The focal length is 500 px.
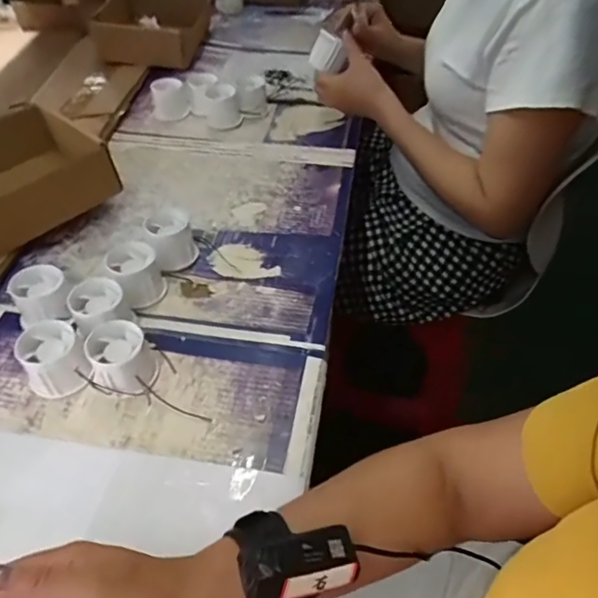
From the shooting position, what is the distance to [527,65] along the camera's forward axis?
58.2 cm

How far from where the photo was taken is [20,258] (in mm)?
587

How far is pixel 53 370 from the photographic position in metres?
0.436

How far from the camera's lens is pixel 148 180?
706 millimetres

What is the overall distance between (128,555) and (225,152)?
60.0 cm

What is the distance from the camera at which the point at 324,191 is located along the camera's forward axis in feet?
2.242

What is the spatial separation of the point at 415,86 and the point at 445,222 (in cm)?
35.7

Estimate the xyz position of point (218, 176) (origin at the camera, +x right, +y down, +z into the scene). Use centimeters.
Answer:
(-11.7, -17.6, 71.6)

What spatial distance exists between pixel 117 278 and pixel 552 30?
53.0cm

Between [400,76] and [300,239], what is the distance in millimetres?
538

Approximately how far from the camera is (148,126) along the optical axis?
0.815 m

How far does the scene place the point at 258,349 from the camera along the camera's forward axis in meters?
0.501

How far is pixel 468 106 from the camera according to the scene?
67.7 cm

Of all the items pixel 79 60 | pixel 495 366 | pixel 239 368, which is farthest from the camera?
pixel 495 366

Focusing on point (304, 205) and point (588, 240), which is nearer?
point (304, 205)

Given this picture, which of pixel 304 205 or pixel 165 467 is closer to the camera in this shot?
pixel 165 467

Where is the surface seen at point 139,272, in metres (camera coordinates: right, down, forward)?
(-0.167, -0.028, 0.520)

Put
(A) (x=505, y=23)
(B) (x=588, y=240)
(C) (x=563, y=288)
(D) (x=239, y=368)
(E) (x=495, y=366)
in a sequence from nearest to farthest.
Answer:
(D) (x=239, y=368)
(A) (x=505, y=23)
(B) (x=588, y=240)
(C) (x=563, y=288)
(E) (x=495, y=366)

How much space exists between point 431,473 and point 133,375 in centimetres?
27.2

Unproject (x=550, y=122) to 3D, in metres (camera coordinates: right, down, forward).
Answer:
(0.287, -0.201, 0.563)

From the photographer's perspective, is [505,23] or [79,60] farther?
[79,60]

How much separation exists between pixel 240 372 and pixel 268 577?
233mm

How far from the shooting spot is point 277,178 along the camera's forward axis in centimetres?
71.0
